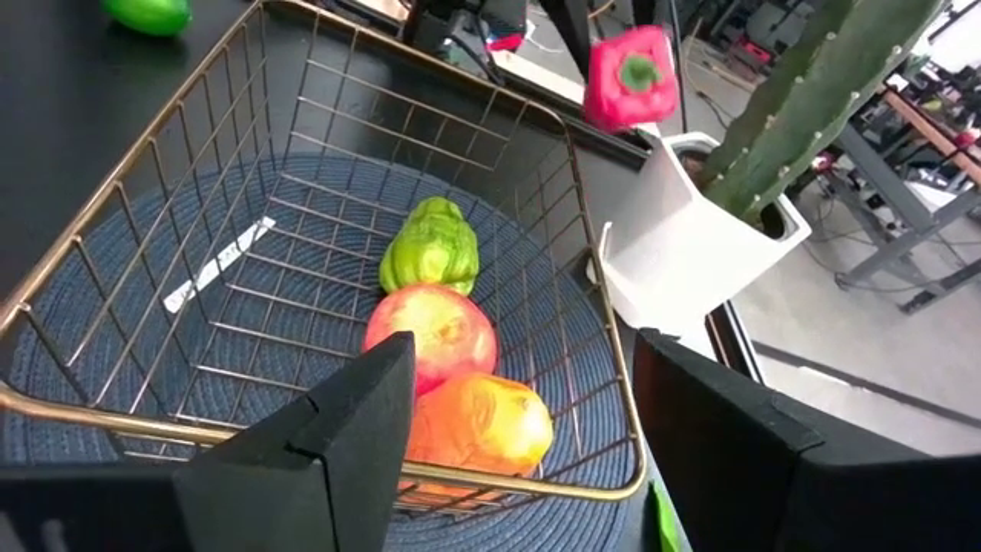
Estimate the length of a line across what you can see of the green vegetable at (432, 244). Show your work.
True size: about 5.9 cm
Endpoints: (390, 244), (479, 246)
Size in the image = sqrt((479 - 390)^2 + (246 - 244)^2) = 89 px
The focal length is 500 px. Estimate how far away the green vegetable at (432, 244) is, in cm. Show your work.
Distance = focal length * true size / size in the image = 500 * 5.9 / 89 = 33.1 cm
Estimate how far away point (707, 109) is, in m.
3.553
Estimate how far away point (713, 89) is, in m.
3.898
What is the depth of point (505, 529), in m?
0.281
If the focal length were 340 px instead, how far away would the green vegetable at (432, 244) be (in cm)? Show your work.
Distance = focal length * true size / size in the image = 340 * 5.9 / 89 = 22.5 cm
